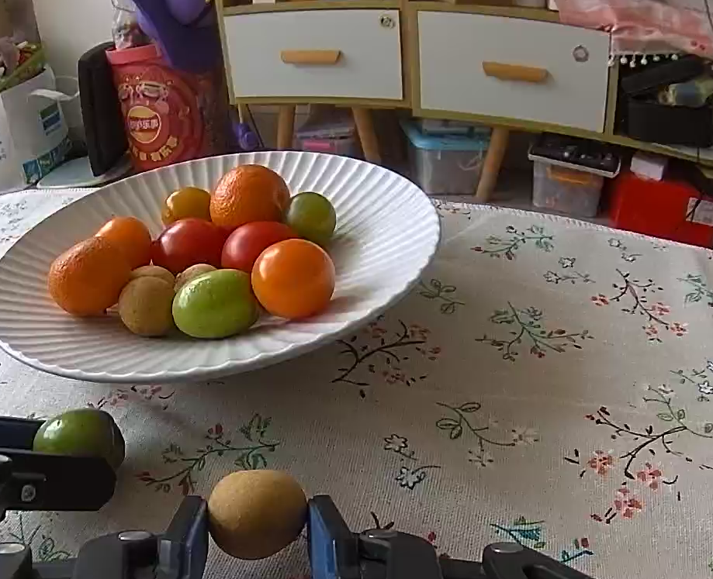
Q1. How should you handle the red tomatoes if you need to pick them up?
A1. Grip them gently, because their soft skin can bruise or split if squeezed too hard.

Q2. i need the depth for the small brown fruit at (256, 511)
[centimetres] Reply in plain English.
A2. The depth is 12 cm.

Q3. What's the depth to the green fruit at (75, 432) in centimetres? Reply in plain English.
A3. Its depth is about 17 cm.

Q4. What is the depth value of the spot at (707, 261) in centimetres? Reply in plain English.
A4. Estimated at 31 cm.

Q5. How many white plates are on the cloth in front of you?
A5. There is one white plate on the cloth.

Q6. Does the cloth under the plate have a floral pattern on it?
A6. Yes, the cloth is printed with flowers and leafy branches.

